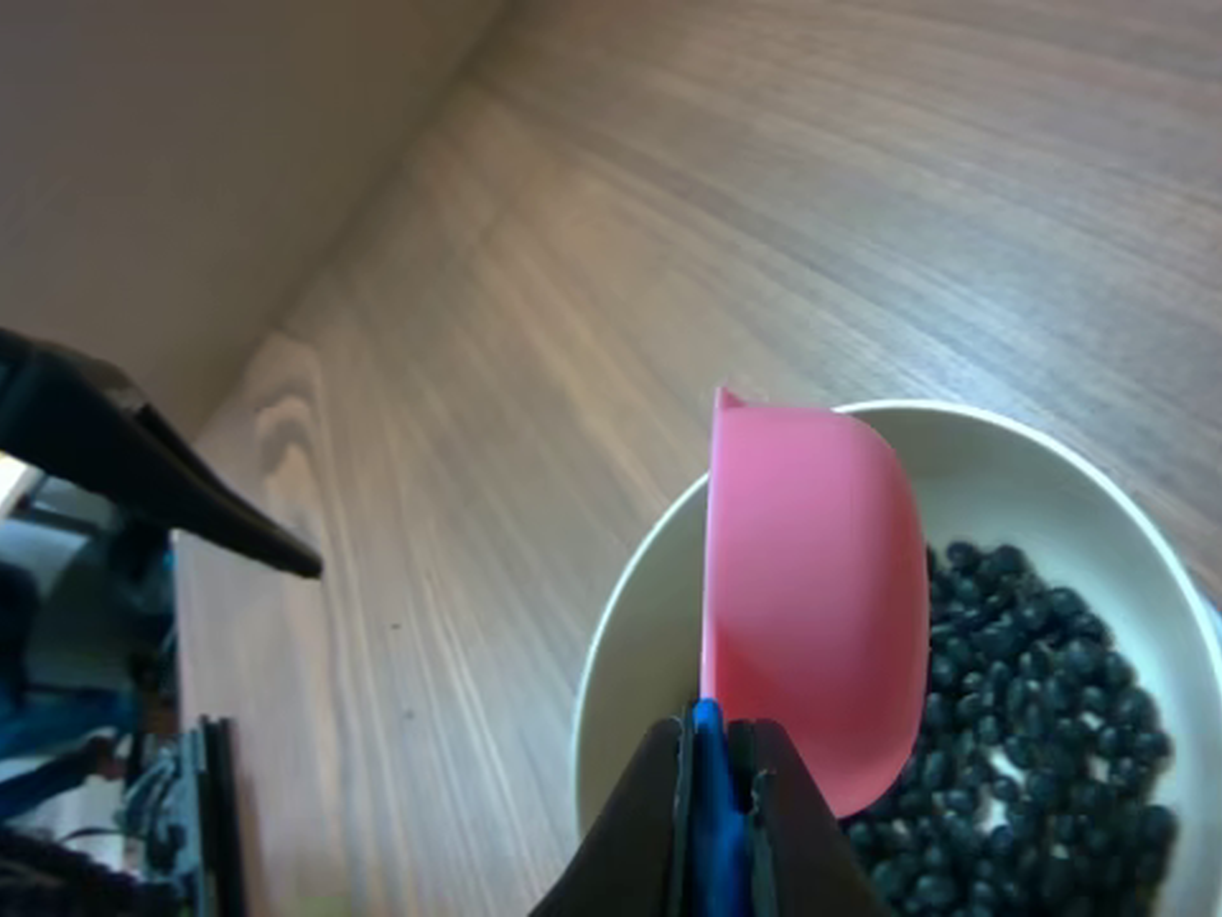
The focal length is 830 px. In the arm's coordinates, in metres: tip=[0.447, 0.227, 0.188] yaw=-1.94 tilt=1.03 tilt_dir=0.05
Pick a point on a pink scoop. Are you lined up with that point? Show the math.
Pink scoop: pixel (815, 546)
Where the gripper would land if lowered vertically: (854, 786)
Offset right in the picture ≈ 0.003 m
Offset up in the picture ≈ 0.032 m
Picture right, in the arm's axes = (cos(yaw), sin(yaw)) = (cos(-1.94), sin(-1.94)) = (-0.361, -0.933)
Picture up, in the arm's axes = (-sin(yaw), cos(yaw)) = (0.933, -0.361)
Move = offset right × picture right + offset up × picture up = 0.003 × (-0.361, -0.933) + 0.032 × (0.933, -0.361) = (0.029, -0.014) m
Target = tip + move = (0.447, 0.227) + (0.029, -0.014) = (0.476, 0.213) m
Length of the move = √(0.029² + (-0.014)²) = 0.032 m
Lined up (within 0.02 m)? 0.032 ≥ 0.02, so no
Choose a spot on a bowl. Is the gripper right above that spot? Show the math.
Bowl: pixel (1009, 487)
Where the gripper would land if lowered vertically: (854, 786)
Offset right in the picture ≈ 0.006 m
Offset up in the picture ≈ 0.083 m
Picture right, in the arm's axes = (cos(yaw), sin(yaw)) = (cos(-1.94), sin(-1.94)) = (-0.361, -0.933)
Picture up, in the arm's axes = (-sin(yaw), cos(yaw)) = (0.933, -0.361)
Move = offset right × picture right + offset up × picture up = 0.006 × (-0.361, -0.933) + 0.083 × (0.933, -0.361) = (0.075, -0.036) m
Target = tip + move = (0.447, 0.227) + (0.075, -0.036) = (0.522, 0.191) m
Length of the move = √(0.075² + (-0.036)²) = 0.083 m
Lined up (within 0.02 m)? 0.083 ≥ 0.02, so no
